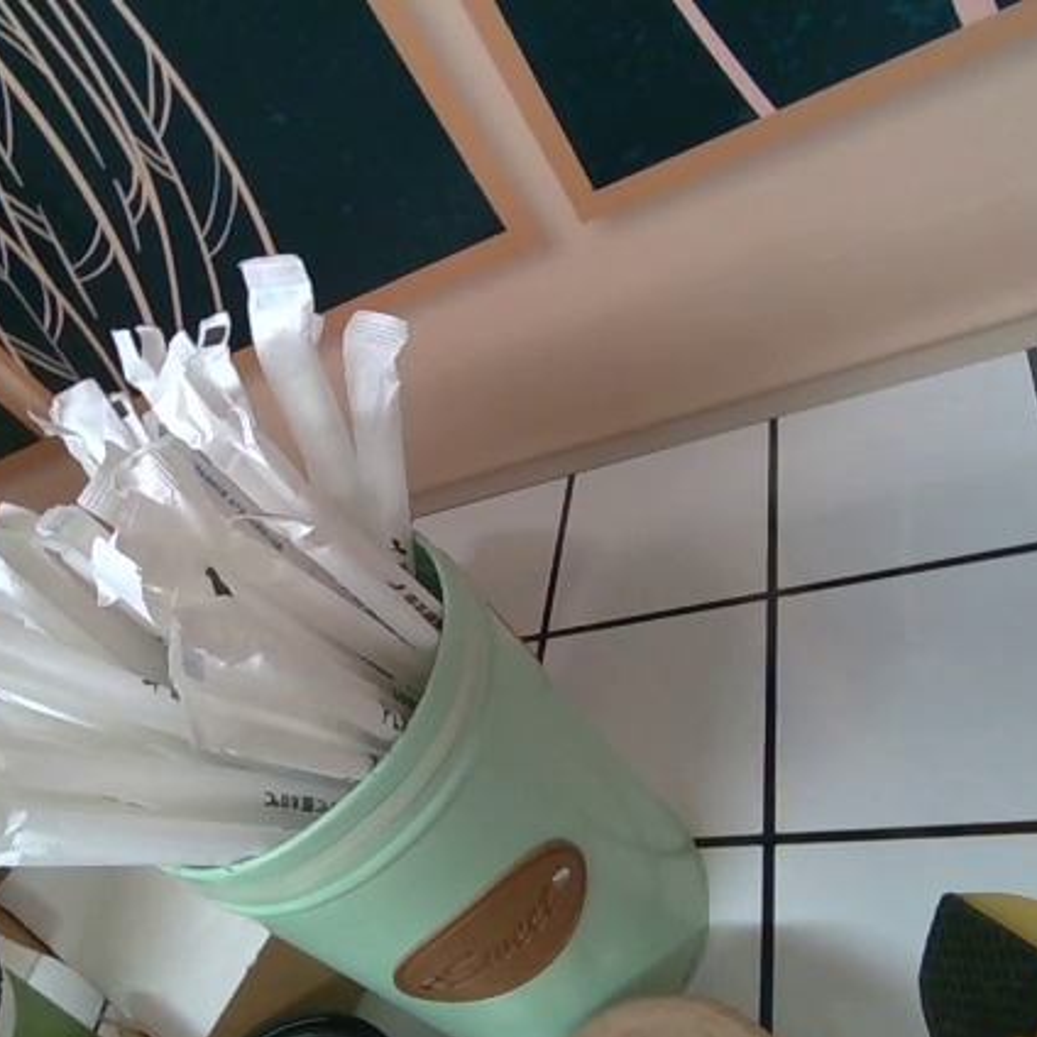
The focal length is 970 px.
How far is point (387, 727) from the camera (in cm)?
21.3
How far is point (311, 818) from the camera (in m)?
0.22
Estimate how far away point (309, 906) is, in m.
0.22
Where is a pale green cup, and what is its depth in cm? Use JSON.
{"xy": [509, 854], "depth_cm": 23.7}
